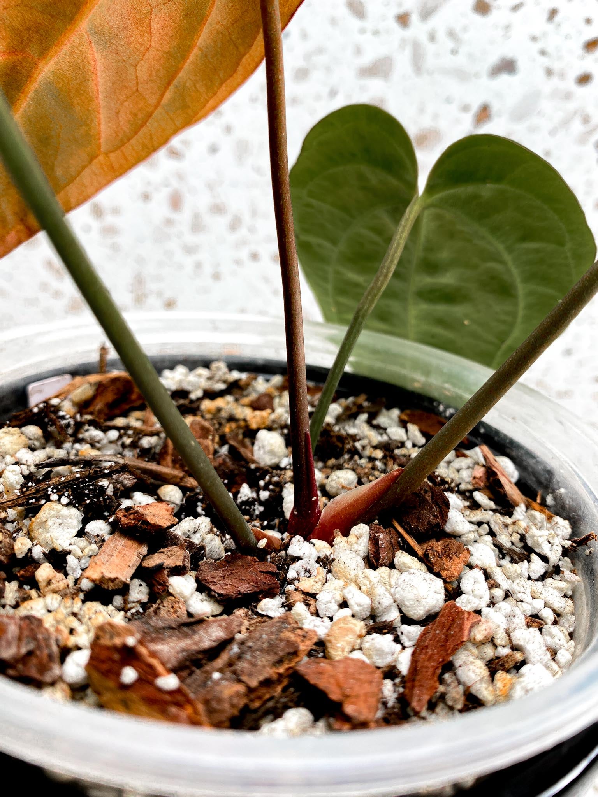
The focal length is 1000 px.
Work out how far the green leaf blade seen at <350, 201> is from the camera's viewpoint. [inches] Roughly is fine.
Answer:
11 inches
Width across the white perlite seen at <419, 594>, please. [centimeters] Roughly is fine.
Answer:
1 centimeter
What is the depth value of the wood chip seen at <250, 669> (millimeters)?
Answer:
174 millimeters
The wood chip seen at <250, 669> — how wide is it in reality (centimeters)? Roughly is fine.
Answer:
1 centimeter
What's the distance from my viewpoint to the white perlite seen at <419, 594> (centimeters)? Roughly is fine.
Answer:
20 centimeters
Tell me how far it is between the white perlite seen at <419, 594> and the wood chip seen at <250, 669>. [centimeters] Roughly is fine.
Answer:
4 centimeters
